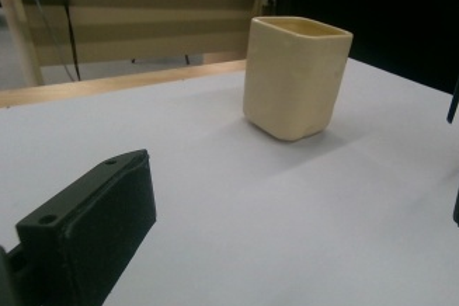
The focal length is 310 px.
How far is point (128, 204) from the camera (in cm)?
7.8
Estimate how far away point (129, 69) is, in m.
2.237
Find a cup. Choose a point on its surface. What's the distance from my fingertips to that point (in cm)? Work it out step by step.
Where the fingertips would meet: pixel (299, 162), depth ≈ 11.2 cm
Cup: pixel (295, 76), depth ≈ 28.0 cm
Ahead = object depth − fingertip depth = 28.0 − 11.2 = 16.8 cm
Right of the fingertips ≈ 1.1 cm
Down from the fingertips ≈ -7.6 cm
Straight-line distance = √(ahead² + right² + down²) = √(16.8² + 1.1² + (-7.6)²) = 18.5 cm
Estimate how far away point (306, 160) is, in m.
0.306
